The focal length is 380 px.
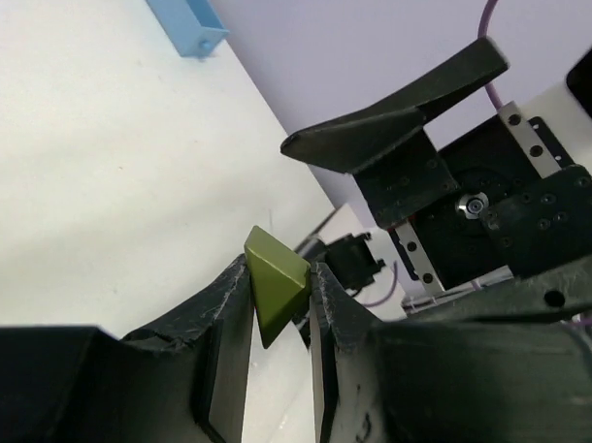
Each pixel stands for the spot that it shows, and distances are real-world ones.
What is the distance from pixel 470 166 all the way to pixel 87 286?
0.387 metres

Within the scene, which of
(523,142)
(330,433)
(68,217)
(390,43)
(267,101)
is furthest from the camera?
(267,101)

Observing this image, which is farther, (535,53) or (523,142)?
(535,53)

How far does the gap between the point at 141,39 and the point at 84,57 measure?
134 mm

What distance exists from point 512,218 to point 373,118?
86 millimetres

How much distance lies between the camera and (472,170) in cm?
21.5

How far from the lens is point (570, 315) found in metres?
0.153

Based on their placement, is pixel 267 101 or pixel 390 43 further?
pixel 267 101

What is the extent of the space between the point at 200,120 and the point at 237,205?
6.48 inches

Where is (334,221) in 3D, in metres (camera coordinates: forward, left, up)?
(0.845, -0.084, 0.000)

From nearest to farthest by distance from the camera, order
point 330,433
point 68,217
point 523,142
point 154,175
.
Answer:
point 330,433 < point 523,142 < point 68,217 < point 154,175

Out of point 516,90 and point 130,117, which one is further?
point 516,90

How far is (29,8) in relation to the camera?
0.499 meters

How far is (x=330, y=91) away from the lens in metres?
0.825

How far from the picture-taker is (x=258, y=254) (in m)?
0.127

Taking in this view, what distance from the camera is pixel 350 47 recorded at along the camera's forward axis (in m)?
0.775

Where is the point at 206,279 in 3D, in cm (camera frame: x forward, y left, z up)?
(52.8, 12.4, -8.1)

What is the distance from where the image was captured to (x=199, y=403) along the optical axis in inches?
2.52

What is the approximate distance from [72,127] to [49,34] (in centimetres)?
14.5

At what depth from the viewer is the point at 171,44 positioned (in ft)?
2.265

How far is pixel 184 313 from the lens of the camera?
0.293 feet

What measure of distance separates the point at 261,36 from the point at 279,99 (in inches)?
5.47

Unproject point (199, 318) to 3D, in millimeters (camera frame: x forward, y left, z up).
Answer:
(85, 22, -22)
